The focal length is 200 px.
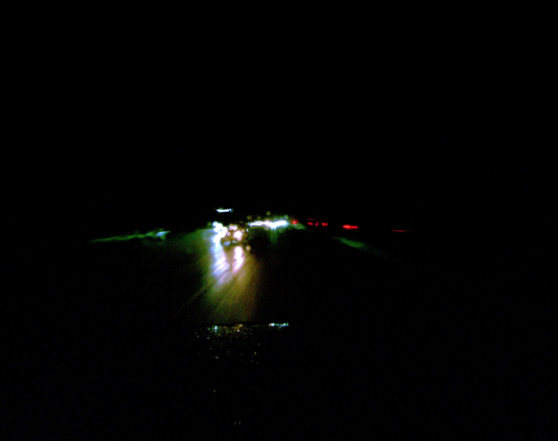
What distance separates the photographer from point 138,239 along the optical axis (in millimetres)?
17417

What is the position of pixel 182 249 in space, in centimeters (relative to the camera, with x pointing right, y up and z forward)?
(-646, -175, 1300)

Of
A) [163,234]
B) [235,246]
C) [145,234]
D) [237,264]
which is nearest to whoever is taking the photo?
[237,264]

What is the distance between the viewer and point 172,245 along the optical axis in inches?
590

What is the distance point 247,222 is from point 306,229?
15.5 meters

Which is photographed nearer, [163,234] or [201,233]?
[163,234]

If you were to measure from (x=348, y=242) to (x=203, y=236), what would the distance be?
18735 mm

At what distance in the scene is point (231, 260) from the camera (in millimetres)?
8672

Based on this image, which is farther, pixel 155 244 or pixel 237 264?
pixel 155 244

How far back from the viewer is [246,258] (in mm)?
9065

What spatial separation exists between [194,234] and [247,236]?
53.3 ft

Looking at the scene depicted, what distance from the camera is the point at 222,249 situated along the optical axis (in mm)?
12317

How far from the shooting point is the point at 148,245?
53.5 feet

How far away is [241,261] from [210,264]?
4.08 ft

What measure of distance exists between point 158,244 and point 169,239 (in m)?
4.87

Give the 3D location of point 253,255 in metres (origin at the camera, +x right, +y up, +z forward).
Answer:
(-1.31, -1.63, 9.62)

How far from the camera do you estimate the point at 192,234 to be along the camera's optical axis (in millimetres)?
28053

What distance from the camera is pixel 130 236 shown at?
16.6 meters

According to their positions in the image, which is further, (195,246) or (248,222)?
(248,222)

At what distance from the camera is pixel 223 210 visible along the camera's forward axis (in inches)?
1071

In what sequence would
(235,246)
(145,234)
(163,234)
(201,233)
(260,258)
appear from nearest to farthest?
(260,258)
(235,246)
(145,234)
(163,234)
(201,233)

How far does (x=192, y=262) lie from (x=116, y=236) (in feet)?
36.5

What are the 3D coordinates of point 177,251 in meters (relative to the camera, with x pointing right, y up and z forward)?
(-6.33, -1.75, 12.10)
